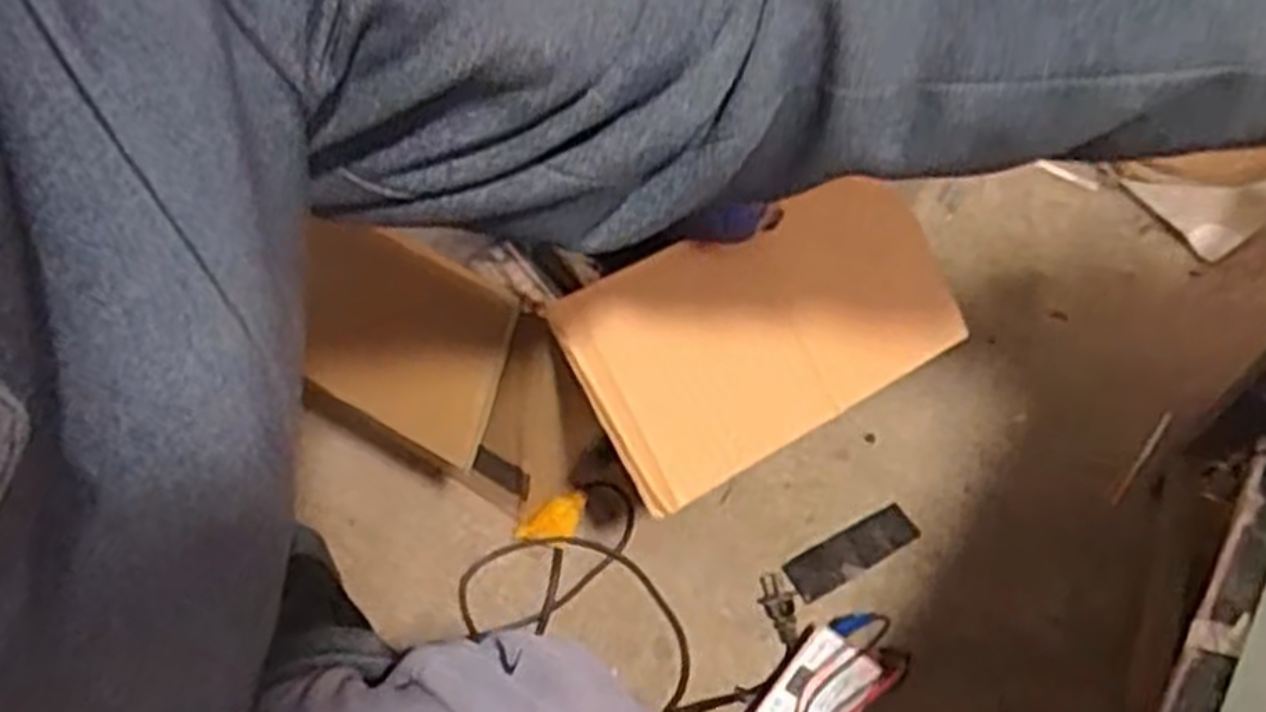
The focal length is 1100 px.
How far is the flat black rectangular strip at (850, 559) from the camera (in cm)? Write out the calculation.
Edge pixels: (792, 586), (908, 516)
Physical span ≈ 10.7 cm
Span in the image = √((908 − 792)² + (586 − 516)²) = 135 px
Distance from the camera = focal length × physical span / span in the image = 1100 × 10.7 / 135 = 87.2 cm
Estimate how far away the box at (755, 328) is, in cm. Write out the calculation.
Edge pixels: (595, 415), (928, 239)
Physical span ≈ 22.3 cm
Span in the image = √((928 − 595)² + (415 − 239)²) = 377 px
Distance from the camera = focal length × physical span / span in the image = 1100 × 22.3 / 377 = 65.1 cm
